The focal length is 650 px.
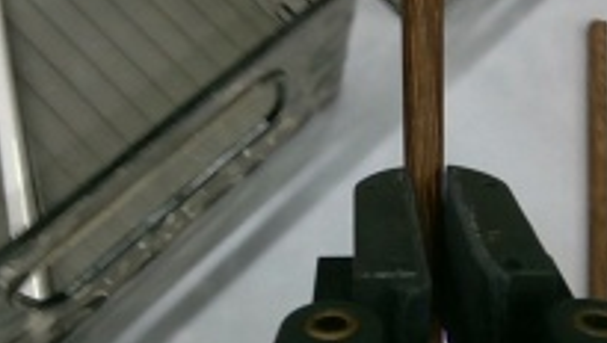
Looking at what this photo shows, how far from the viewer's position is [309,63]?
0.18m

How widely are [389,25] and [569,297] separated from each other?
180 millimetres

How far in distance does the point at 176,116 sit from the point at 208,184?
0.161 feet

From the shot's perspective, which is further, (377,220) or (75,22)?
(75,22)

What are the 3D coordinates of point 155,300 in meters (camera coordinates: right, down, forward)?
(-0.046, 0.041, 0.208)

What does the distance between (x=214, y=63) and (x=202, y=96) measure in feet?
0.29

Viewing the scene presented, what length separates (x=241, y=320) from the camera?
206 millimetres

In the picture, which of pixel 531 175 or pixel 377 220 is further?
pixel 531 175

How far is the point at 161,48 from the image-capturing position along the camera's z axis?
0.766ft

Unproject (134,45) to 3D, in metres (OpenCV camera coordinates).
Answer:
(-0.059, -0.044, 0.234)

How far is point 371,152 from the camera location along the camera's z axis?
224 millimetres

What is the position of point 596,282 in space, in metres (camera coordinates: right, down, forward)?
(0.099, 0.038, 0.208)

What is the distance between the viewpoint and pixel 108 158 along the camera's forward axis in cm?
22.0

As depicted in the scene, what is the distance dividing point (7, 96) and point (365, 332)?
19.1 centimetres

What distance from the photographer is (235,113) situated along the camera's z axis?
0.17 metres

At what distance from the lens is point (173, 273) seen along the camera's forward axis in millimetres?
210

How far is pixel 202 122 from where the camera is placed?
153mm

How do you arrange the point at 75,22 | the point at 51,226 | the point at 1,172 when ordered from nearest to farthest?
the point at 51,226 → the point at 1,172 → the point at 75,22

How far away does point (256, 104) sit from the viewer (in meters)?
0.17

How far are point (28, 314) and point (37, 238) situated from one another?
36 mm

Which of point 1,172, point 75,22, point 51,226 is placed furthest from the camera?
point 75,22

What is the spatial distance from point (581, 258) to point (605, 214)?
18 millimetres
